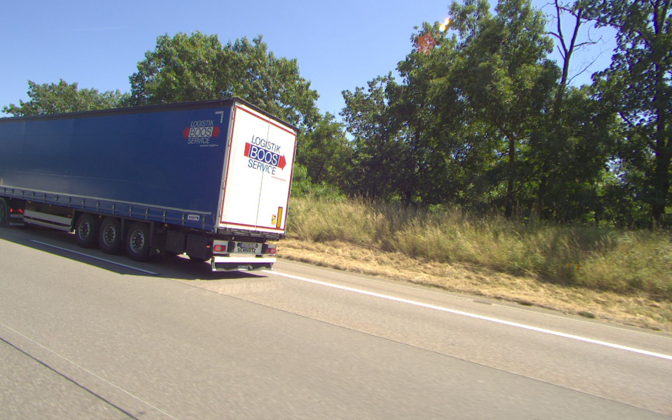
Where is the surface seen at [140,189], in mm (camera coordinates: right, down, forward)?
(-5144, -527, 10252)

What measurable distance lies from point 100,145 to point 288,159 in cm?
608

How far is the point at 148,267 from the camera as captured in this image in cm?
959

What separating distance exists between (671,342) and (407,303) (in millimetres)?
5946

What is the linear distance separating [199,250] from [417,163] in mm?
16345

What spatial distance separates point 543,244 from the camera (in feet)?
48.9

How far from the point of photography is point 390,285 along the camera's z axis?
1308 centimetres

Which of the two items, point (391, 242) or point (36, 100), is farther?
point (36, 100)

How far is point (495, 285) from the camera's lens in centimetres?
1342

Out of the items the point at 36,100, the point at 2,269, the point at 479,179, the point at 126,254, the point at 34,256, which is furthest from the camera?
the point at 36,100

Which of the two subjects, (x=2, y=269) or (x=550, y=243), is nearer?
(x=2, y=269)

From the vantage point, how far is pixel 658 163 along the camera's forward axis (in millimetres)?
20224

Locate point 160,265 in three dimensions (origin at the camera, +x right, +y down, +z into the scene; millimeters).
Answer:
(-4386, 1331, 9682)

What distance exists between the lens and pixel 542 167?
804 inches

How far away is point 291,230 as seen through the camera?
974cm

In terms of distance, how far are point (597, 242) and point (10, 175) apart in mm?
21651

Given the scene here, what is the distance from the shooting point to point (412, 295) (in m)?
11.3

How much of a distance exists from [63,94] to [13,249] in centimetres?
5054

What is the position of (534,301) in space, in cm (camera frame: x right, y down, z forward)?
(595, 264, 1204)

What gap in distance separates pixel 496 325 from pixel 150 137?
9382 mm

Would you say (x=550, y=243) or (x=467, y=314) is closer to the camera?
(x=467, y=314)

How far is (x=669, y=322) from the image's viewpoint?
1084 cm

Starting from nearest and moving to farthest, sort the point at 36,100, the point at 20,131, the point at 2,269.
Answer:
the point at 2,269, the point at 20,131, the point at 36,100
